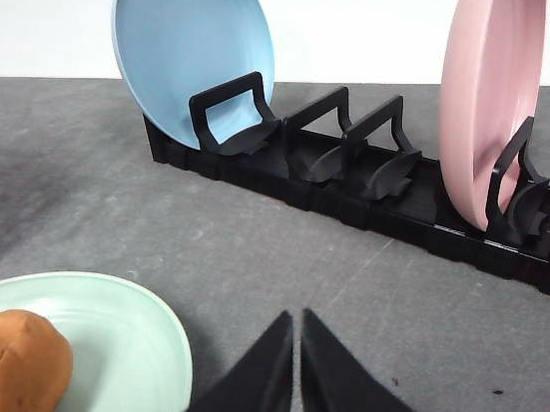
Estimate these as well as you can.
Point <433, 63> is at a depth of 658 mm.
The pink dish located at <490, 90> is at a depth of 355 mm.
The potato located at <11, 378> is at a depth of 201 mm.
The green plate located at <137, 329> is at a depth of 273 mm.
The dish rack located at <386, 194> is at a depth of 381 mm.
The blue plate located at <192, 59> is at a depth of 476 mm.
